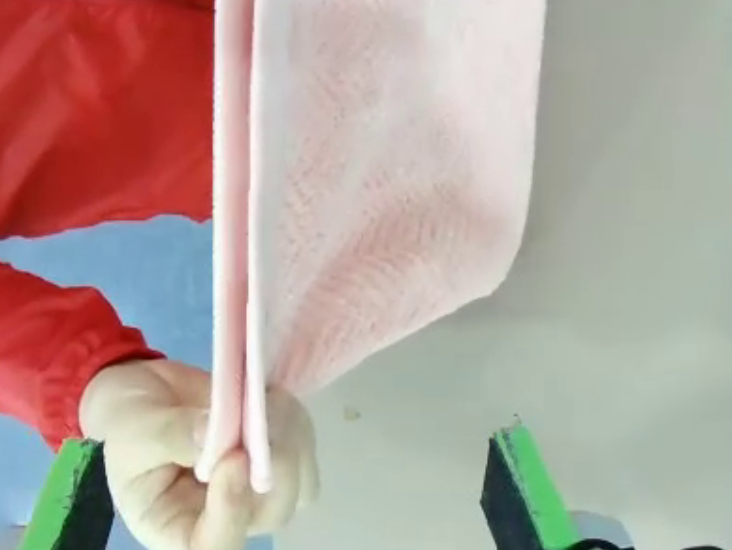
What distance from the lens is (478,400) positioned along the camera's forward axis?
630 millimetres

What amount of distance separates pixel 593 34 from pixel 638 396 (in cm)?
31.0

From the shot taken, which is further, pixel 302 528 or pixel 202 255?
pixel 202 255

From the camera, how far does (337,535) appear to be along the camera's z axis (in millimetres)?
731

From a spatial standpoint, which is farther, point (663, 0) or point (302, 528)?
point (302, 528)

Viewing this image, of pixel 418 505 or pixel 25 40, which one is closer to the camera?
pixel 25 40

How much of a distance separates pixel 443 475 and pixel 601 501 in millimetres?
160

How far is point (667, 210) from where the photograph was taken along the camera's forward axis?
0.527 m

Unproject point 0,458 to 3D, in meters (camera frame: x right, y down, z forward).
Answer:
(-1.552, 0.803, 2.569)

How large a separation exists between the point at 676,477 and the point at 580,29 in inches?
15.70

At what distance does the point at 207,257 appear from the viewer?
1.870 meters

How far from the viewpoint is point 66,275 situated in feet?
7.138

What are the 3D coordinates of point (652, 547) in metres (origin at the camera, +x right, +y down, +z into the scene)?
(0.275, 0.256, 0.576)

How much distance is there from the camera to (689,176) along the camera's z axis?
1.685 ft

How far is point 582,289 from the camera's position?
0.571m

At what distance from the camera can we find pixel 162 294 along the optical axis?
6.479ft

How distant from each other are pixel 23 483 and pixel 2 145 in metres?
2.562

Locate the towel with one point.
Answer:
(379, 102)
